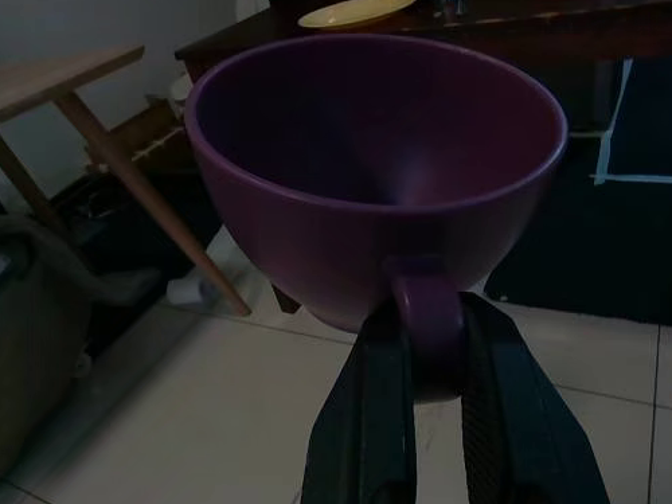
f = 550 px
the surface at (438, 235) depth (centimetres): 9.8
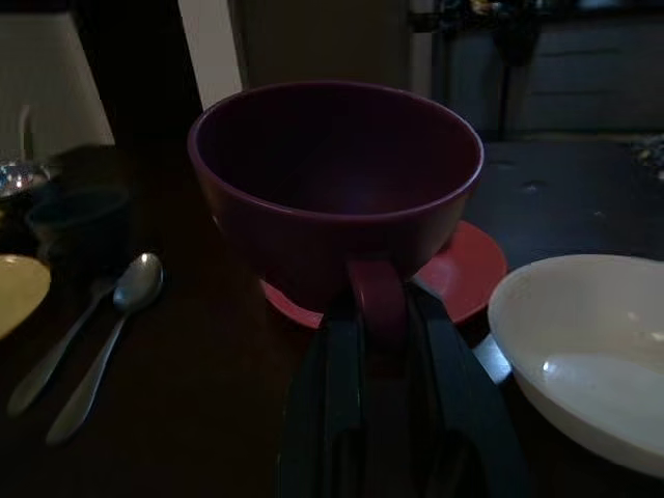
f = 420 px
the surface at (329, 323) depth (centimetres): 8.5
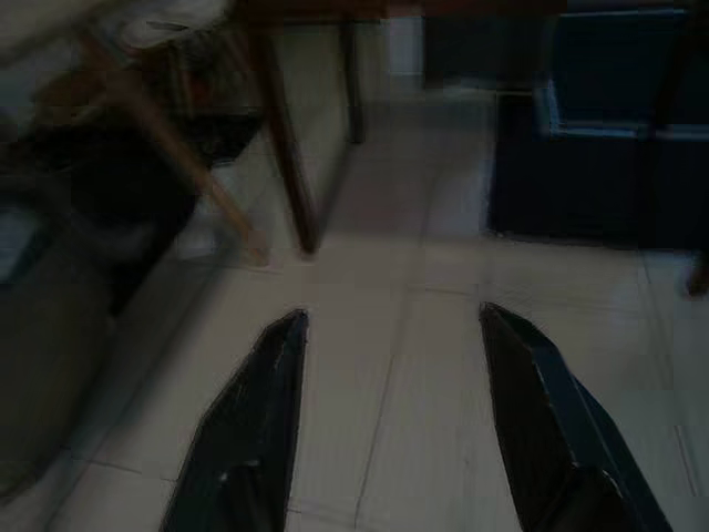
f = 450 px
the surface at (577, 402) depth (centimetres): 7.4
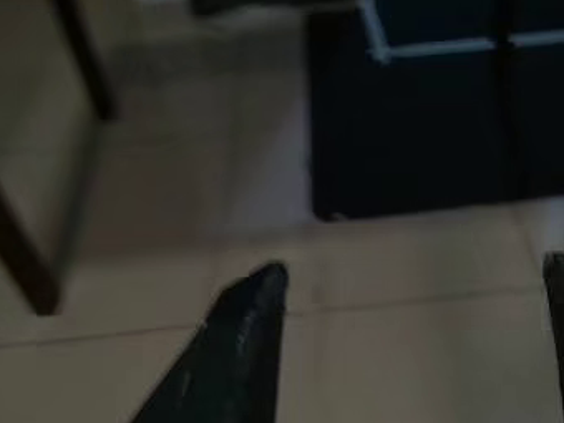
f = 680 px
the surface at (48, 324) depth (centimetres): 116.6
